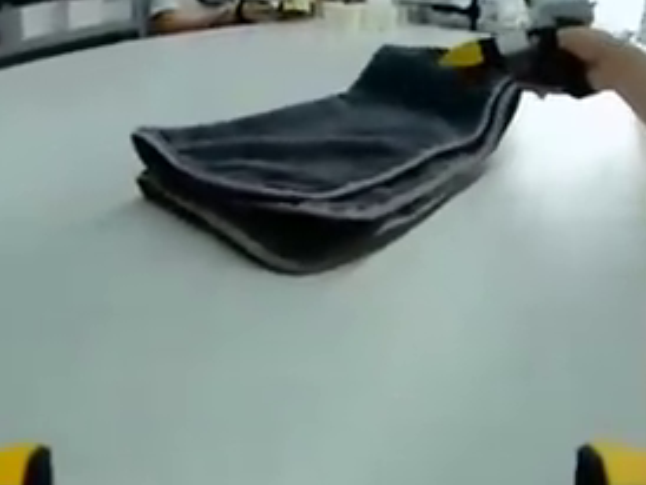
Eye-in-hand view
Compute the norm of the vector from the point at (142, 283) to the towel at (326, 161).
Approx. 0.148 meters
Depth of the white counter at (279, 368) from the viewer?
Approx. 0.216 meters
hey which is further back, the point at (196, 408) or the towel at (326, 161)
The towel at (326, 161)
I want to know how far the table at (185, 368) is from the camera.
Approx. 0.211 meters
